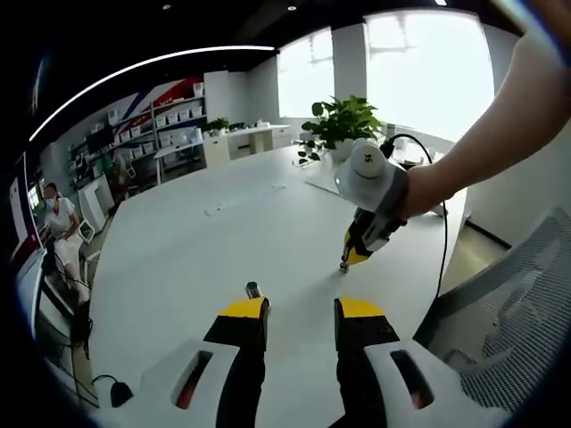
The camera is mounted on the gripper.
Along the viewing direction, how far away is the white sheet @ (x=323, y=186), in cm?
The camera sees the white sheet @ (x=323, y=186) at a depth of 68.0 centimetres.

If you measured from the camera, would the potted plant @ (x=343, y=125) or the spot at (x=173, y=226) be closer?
Depth-wise, of the potted plant @ (x=343, y=125) and the spot at (x=173, y=226), the nearer is the spot at (x=173, y=226).

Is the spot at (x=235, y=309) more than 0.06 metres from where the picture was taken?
Yes

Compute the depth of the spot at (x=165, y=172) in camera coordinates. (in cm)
In this image, the depth of the spot at (x=165, y=172) is roughly 383.5 centimetres.

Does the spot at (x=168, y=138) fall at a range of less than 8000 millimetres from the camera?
Yes

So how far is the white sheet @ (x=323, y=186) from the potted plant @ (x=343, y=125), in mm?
The Euclidean distance from the white sheet @ (x=323, y=186) to the potted plant @ (x=343, y=125) measures 387 millimetres.

